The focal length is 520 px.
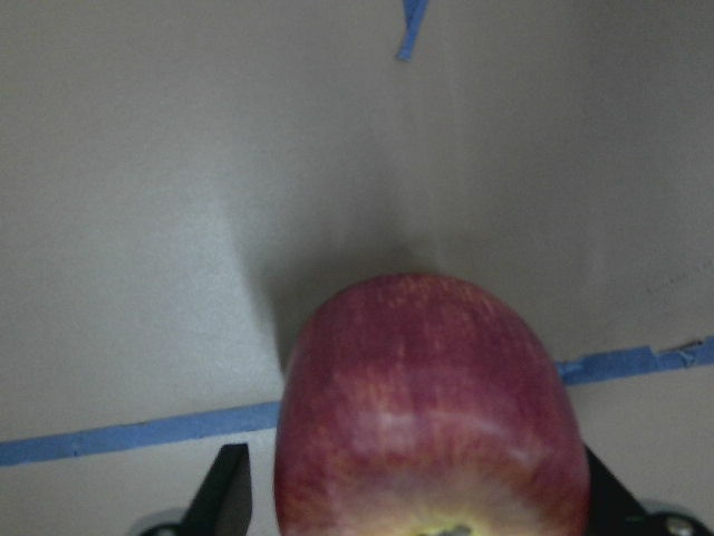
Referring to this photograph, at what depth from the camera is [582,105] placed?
13.7 centimetres

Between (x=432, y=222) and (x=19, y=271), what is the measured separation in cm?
12.7

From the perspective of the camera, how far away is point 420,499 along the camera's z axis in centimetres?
11.0

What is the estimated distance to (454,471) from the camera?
0.108 metres

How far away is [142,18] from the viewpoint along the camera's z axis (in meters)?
0.135

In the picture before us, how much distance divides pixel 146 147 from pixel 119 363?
0.232 feet

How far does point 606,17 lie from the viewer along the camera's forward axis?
0.428 ft

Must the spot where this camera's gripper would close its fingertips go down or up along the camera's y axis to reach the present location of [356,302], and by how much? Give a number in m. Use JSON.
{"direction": "up", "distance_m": 0.049}

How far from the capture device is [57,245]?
156mm

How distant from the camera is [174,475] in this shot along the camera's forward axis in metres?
0.182

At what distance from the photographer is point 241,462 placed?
0.450 ft

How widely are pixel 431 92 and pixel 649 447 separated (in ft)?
0.440

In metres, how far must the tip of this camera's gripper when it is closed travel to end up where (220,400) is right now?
0.060

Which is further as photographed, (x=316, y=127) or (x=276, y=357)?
(x=276, y=357)

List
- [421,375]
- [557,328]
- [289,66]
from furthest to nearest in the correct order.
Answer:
1. [557,328]
2. [289,66]
3. [421,375]

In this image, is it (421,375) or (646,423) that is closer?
(421,375)

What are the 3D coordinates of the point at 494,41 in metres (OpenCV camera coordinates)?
(0.035, -0.058, 0.134)

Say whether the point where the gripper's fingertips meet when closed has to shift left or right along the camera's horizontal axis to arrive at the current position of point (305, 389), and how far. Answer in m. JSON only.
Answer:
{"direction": "left", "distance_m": 0.025}

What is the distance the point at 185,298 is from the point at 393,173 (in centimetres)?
7.4

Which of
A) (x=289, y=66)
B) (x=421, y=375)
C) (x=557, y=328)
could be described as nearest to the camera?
(x=421, y=375)

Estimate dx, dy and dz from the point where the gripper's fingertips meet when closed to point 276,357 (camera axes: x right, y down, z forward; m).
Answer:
(-0.038, -0.029, 0.005)

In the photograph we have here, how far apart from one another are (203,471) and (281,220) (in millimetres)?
95

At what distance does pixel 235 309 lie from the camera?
0.160 m

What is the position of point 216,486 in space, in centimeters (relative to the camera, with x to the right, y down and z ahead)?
(-3.3, 5.1, 12.2)

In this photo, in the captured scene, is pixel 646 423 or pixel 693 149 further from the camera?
pixel 646 423

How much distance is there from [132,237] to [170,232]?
0.039 ft

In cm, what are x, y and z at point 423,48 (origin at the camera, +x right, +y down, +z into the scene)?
(1.7, -5.7, 13.5)
